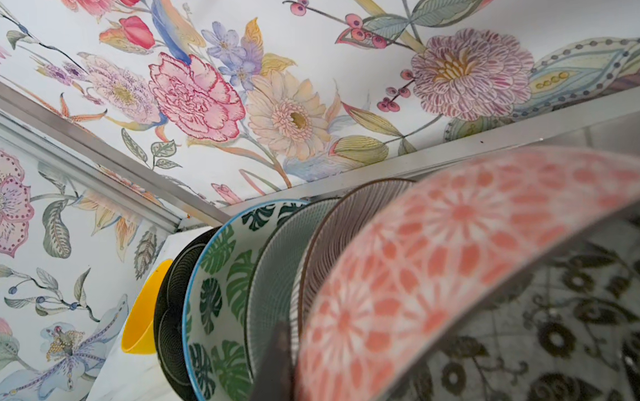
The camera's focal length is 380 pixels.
Tell me the distance between the point at column 87, row 34 and the point at column 80, row 84. (in cm) Round it. Spell it out.
Thirteen centimetres
Camera distance of the point at column 367, row 99? (in cm) Round it. Spell it out.
Thirty-five centimetres
i need the depth for the point at column 457, row 69
(in cm) Round it. Spell it out.
Twenty-nine centimetres
Could you estimate how far the point at column 198, row 277 is from the camera? (in cm) Round it. Spell it out.
Twenty-one centimetres
hey which is further back, the point at column 87, row 34 or the point at column 153, row 349
The point at column 153, row 349
Work out how far the point at column 128, row 320 is from the camera's viewpoint. (in cm) Round it. Spell it out.
Fifty-four centimetres
In the actual world, the point at column 367, row 99 is how far from the point at column 128, row 320? (in cm) Round it. Spell it out.
Forty-three centimetres
